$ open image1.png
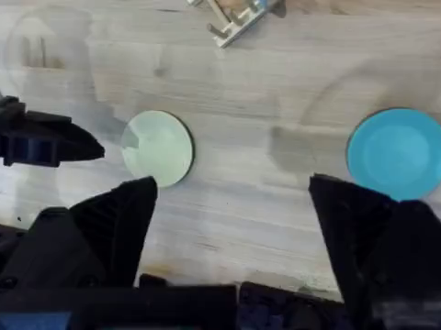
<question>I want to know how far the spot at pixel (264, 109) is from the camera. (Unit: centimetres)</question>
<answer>44.9 centimeters</answer>
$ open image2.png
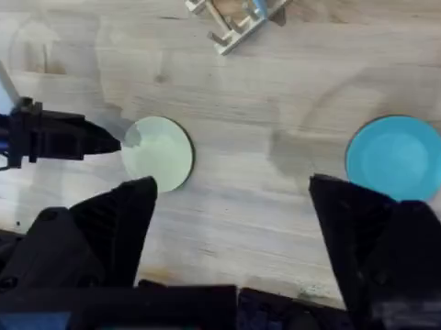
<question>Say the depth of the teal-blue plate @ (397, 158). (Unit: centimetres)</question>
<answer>40.8 centimeters</answer>
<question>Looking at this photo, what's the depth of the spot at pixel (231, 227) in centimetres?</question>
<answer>49.6 centimeters</answer>
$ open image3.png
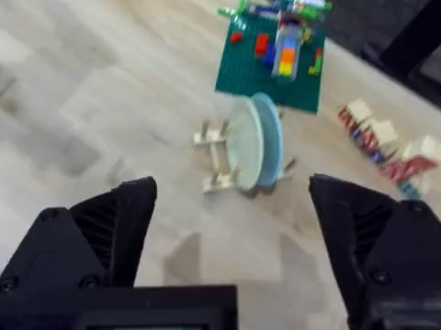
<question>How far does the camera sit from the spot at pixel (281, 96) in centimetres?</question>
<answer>51.1 centimeters</answer>
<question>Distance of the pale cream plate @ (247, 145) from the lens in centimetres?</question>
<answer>39.6 centimeters</answer>
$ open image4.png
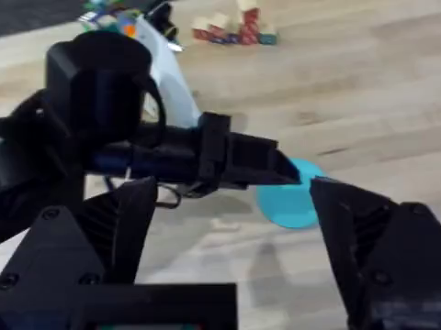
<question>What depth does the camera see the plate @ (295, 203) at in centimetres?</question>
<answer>52.6 centimeters</answer>
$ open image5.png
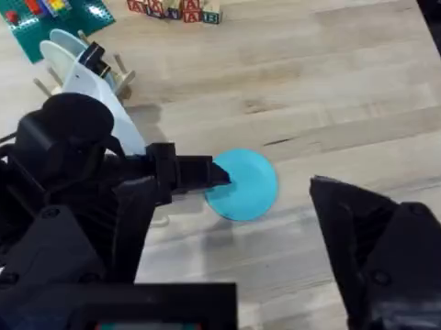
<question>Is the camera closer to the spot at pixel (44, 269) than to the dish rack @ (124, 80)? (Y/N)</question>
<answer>Y</answer>
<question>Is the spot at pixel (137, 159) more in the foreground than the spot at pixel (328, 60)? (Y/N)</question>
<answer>Y</answer>
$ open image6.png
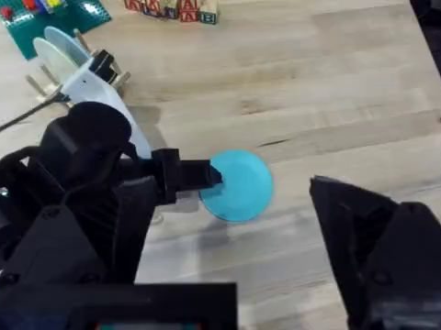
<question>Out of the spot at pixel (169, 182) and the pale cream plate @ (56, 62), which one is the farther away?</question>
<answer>the pale cream plate @ (56, 62)</answer>
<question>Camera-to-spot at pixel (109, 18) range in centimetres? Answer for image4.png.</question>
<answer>73.6 centimeters</answer>
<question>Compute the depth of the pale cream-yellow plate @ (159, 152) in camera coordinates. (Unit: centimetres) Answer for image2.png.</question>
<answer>50.9 centimeters</answer>
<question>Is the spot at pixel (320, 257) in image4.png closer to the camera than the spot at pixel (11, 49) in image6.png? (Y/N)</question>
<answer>Y</answer>
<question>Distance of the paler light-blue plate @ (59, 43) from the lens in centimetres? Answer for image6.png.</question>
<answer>47.1 centimeters</answer>
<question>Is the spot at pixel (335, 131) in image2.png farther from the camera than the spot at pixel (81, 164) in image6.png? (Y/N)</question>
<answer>Y</answer>
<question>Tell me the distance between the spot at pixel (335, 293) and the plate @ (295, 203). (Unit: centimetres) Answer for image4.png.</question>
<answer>14.0 centimeters</answer>
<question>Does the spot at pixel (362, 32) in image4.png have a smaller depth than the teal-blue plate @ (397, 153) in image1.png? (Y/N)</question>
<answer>N</answer>
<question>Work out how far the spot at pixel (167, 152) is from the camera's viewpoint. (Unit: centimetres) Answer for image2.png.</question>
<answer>50.4 centimeters</answer>
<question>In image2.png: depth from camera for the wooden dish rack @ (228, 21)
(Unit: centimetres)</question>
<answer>43.6 centimeters</answer>
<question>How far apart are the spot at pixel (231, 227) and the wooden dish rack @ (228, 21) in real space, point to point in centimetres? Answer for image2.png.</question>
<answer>28.7 centimeters</answer>
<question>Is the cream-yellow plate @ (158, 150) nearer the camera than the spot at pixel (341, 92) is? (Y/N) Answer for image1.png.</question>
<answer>N</answer>
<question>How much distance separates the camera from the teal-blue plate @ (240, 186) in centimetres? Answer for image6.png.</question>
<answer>52.7 centimeters</answer>
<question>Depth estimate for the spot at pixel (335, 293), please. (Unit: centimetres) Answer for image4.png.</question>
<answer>47.8 centimeters</answer>
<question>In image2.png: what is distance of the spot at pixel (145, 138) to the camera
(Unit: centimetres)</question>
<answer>51.2 centimeters</answer>
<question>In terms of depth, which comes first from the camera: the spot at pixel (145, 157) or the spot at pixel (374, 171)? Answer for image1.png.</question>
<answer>the spot at pixel (374, 171)</answer>
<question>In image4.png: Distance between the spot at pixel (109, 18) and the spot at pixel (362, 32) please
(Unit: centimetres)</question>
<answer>52.9 centimeters</answer>
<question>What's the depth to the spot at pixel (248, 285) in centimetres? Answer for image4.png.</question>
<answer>50.0 centimeters</answer>
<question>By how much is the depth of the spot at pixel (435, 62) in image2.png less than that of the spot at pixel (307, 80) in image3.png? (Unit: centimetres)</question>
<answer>14.2 centimeters</answer>
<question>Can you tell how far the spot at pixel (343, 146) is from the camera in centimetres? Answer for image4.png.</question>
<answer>55.4 centimeters</answer>
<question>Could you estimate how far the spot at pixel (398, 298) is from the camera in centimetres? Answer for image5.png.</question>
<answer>10.1 centimeters</answer>
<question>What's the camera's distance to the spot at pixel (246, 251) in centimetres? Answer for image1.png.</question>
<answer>49.7 centimeters</answer>
